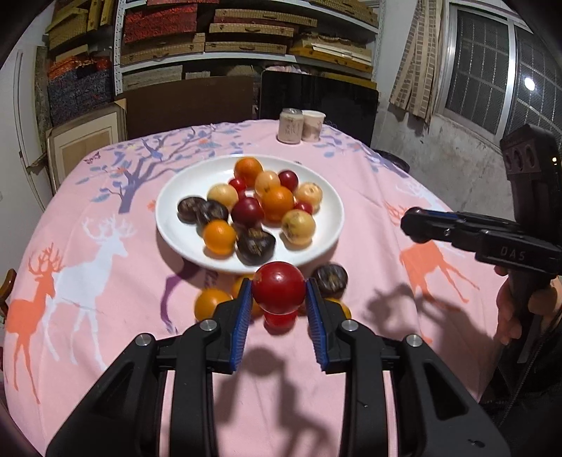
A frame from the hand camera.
From the lens, the can at 290,126 is about 515 millimeters away.
Along the optical axis, the paper cup at 313,126 is offset behind the dark fruit at 332,278 by 328 millimeters.
Looking at the point at 432,93 and the red tomato at 278,287, the camera sits closer to the red tomato at 278,287.
The paper cup at 313,126 lies at a distance from the can at 290,126 of about 74 millimeters.
